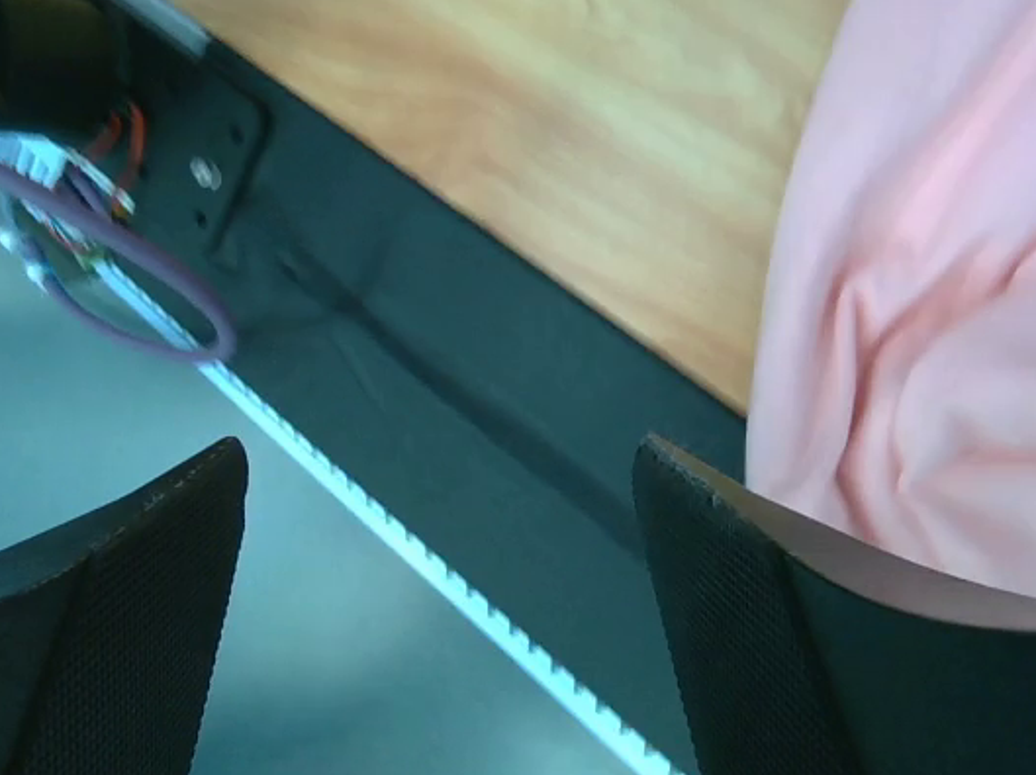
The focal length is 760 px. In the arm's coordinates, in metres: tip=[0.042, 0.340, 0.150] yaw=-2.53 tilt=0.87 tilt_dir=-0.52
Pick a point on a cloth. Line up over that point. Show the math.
Cloth: at (915, 417)
Going straight down, the gripper lands at: (616, 390)
Offset right in the picture ≈ 0.090 m
Offset up in the picture ≈ -0.003 m
Picture right, in the arm's axes = (cos(yaw), sin(yaw)) = (cos(-2.53), sin(-2.53)) = (-0.819, -0.574)
Picture up, in the arm's axes = (-sin(yaw), cos(yaw)) = (0.574, -0.819)
Move = offset right * picture right + offset up * picture up = 0.090 * (-0.819, -0.574) + (-0.003) * (0.574, -0.819) = (-0.075, -0.049) m
Goal = tip + move = (0.042, 0.340) + (-0.075, -0.049) = (-0.033, 0.291) m
Length of the move = sqrt((-0.075)^2 + (-0.049)^2) = 0.090 m
Lined up to begin with (within 0.02 m)? 0.090 >= 0.02, so no
